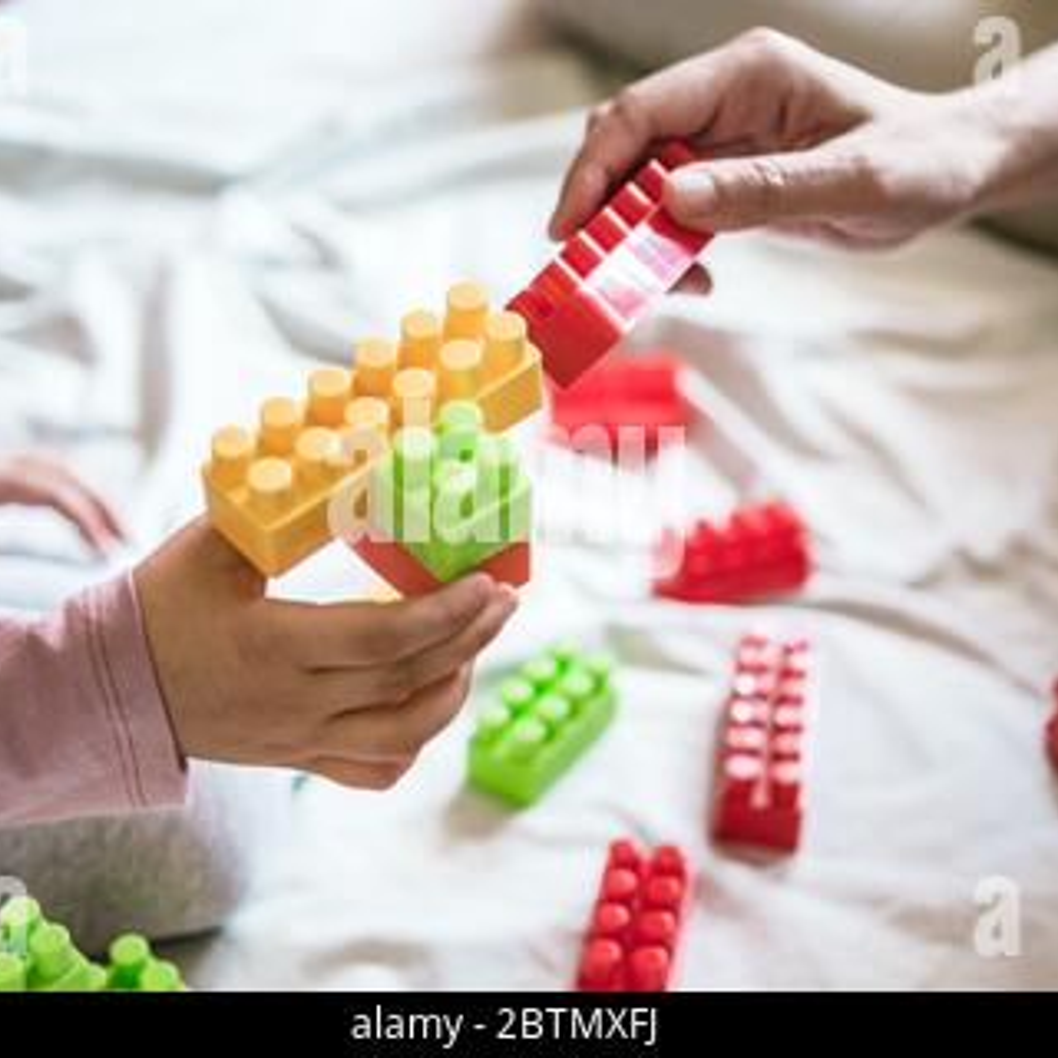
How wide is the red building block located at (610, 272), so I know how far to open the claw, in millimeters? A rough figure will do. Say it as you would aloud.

twenty-six millimetres

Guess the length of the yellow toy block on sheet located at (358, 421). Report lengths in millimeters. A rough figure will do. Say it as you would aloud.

eighty-nine millimetres

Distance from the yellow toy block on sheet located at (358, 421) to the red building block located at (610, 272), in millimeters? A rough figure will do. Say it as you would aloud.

eighty-eight millimetres

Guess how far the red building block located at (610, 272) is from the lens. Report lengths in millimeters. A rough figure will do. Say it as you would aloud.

six hundred ninety-five millimetres

